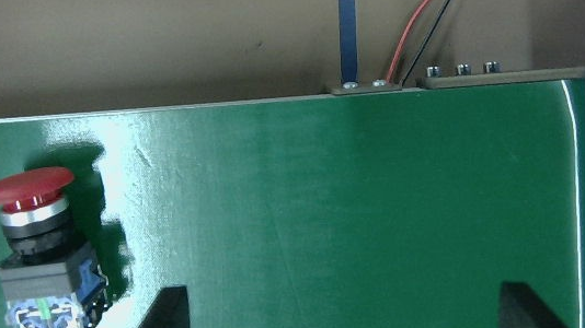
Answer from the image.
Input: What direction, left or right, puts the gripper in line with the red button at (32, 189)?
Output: left
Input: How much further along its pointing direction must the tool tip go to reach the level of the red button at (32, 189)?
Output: 8 cm
